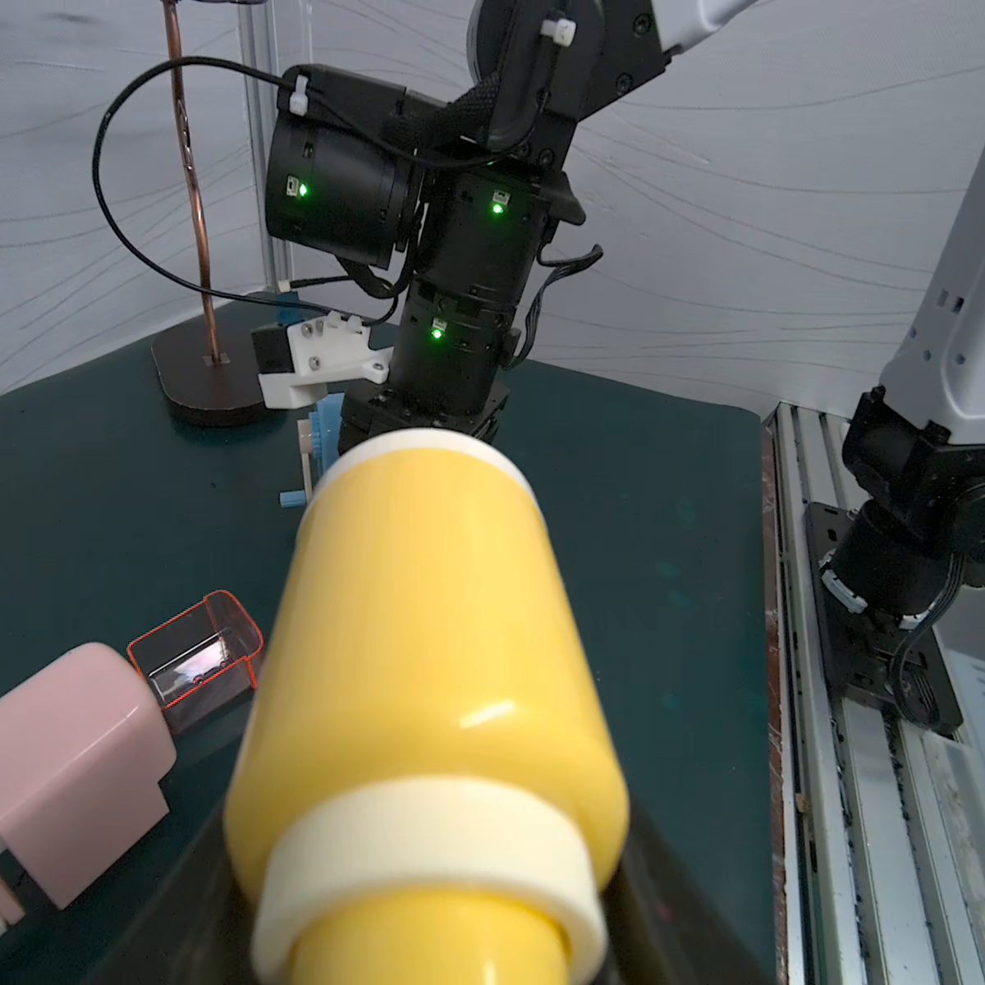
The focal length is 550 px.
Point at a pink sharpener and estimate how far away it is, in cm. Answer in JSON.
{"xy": [58, 767], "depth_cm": 20.5}
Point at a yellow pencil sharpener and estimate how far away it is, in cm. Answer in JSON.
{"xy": [426, 639], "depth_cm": 6.6}
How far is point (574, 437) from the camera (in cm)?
55.7
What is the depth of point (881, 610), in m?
0.375
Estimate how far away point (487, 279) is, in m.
0.249
